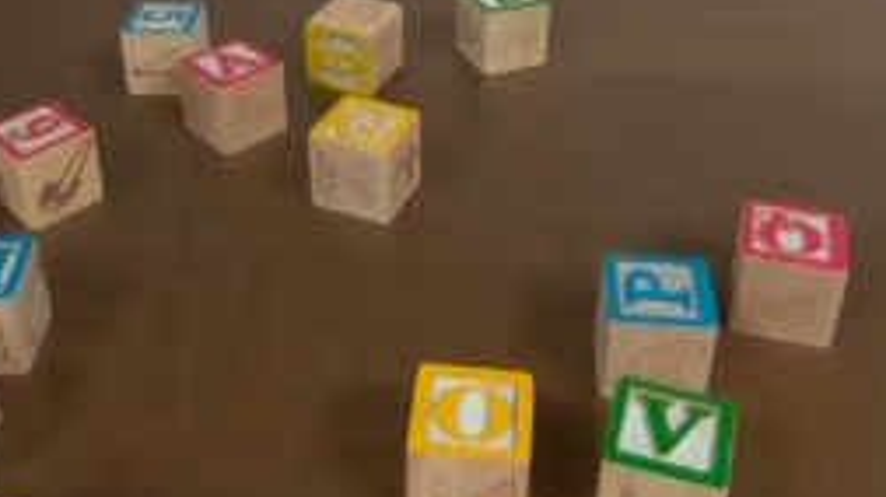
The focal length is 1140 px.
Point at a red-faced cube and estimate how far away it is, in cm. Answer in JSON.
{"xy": [43, 162], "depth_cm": 39.6}
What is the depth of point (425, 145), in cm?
44.4
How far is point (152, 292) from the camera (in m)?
0.37
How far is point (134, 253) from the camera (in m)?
0.39
